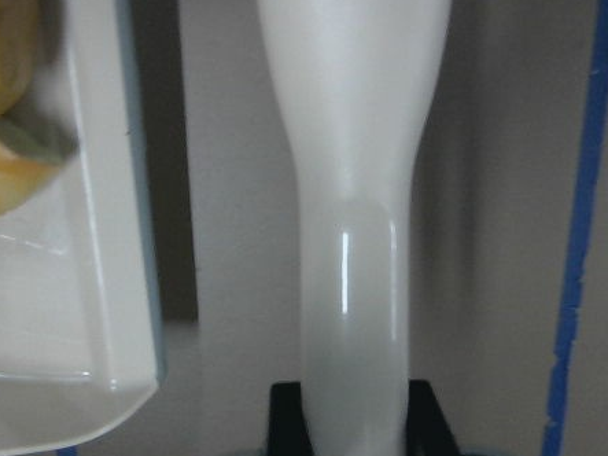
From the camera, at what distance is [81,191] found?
10.80 inches

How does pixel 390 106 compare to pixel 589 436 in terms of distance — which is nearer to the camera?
pixel 390 106

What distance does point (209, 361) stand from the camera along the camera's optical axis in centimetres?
30.5

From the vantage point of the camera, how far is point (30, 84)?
10.16 inches

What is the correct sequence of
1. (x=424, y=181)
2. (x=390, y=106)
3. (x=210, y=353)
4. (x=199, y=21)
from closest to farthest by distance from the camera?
(x=390, y=106)
(x=199, y=21)
(x=424, y=181)
(x=210, y=353)

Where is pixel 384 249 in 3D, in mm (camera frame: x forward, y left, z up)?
(129, -16, -4)

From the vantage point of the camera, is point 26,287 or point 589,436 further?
point 589,436

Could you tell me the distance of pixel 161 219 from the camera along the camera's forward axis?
28.3cm

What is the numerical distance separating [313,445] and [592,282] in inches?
8.21

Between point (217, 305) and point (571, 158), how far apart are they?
0.17 metres

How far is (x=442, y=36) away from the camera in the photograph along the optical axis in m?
0.13

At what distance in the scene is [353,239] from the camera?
12.8 cm

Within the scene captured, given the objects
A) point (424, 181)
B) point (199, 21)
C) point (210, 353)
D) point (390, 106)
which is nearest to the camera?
point (390, 106)

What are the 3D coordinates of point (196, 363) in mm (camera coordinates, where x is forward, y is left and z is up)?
(305, 51, -64)

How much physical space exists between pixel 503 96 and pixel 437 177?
0.146ft

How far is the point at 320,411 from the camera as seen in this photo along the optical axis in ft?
0.44

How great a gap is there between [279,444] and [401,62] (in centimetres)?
8.0

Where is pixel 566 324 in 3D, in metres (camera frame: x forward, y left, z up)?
(0.304, -0.124, -0.046)

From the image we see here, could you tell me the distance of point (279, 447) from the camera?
129 millimetres

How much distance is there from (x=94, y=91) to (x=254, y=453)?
187 mm

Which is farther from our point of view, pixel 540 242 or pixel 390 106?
pixel 540 242

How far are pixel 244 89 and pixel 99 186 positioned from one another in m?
0.07

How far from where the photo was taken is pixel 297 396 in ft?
0.49
